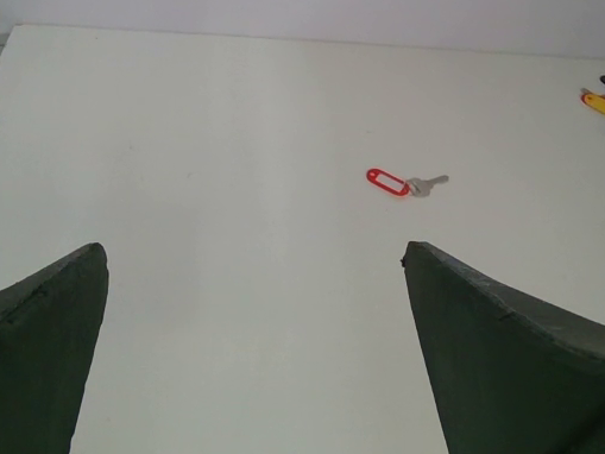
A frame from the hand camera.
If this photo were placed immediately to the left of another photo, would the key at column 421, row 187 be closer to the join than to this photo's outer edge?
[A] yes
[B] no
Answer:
[A]
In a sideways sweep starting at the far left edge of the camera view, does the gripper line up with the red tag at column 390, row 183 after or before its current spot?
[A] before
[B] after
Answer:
[B]
